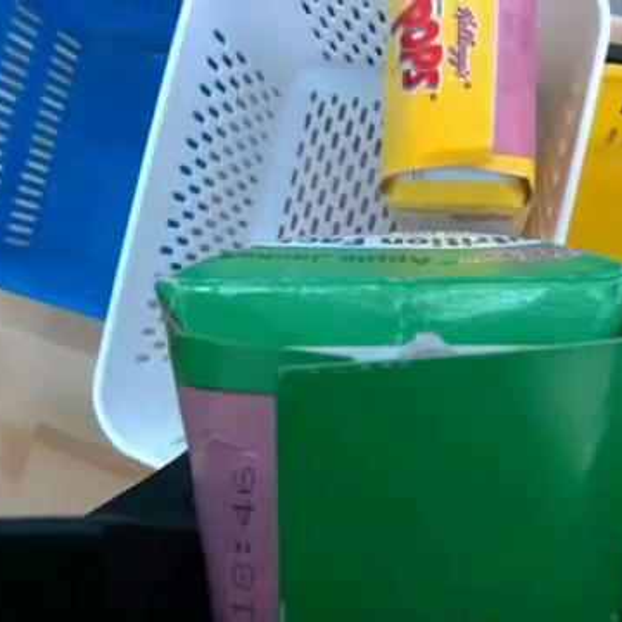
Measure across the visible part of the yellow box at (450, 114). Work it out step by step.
Real size ≈ 3.7 cm
Edge pixels: (385, 113), (534, 117)
Apparent size = √((534 - 385)² + (117 - 113)²) = 149 px
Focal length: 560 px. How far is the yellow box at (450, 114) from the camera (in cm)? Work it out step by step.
Distance = focal length · real size / apparent size = 560 · 3.7 / 149 = 13.9 cm
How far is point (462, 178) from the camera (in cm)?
13.6
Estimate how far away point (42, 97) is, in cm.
29.8
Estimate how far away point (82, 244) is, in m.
0.307
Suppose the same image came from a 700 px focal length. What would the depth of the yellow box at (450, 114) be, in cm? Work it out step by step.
Distance = focal length · real size / apparent size = 700 · 3.7 / 149 = 17.4 cm
